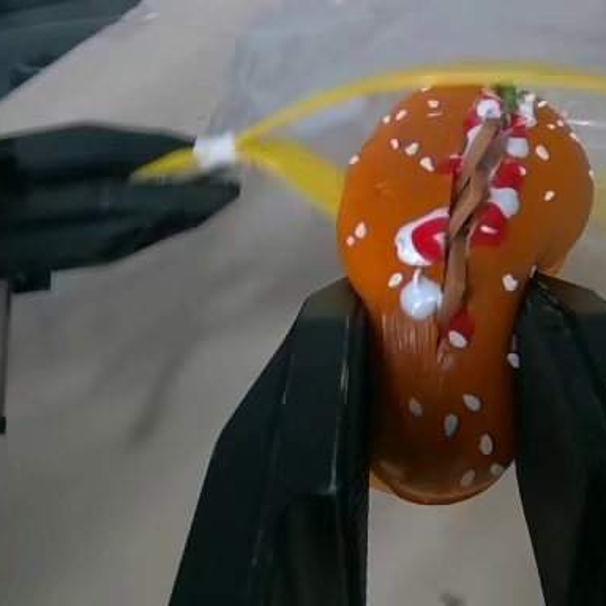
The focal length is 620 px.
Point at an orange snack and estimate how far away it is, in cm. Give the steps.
Location: (469, 194)
Endpoints: (378, 479), (500, 89)
Apparent size = √((500 - 378)² + (479 - 89)²) = 409 px
Actual size ≈ 5.7 cm
Depth = focal length · actual size / apparent size = 620 · 5.7 / 409 = 8.6 cm
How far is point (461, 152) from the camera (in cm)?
8.4
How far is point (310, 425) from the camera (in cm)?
6.2
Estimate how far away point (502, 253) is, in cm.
7.8
